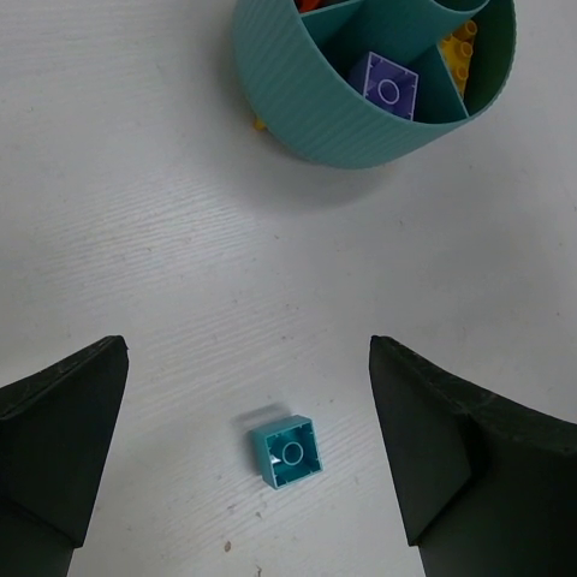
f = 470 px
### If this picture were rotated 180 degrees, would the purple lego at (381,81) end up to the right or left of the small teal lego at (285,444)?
left

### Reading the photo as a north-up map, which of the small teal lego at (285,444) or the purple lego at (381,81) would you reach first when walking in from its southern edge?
the small teal lego

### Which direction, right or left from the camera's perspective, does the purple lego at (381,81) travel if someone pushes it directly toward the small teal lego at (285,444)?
left

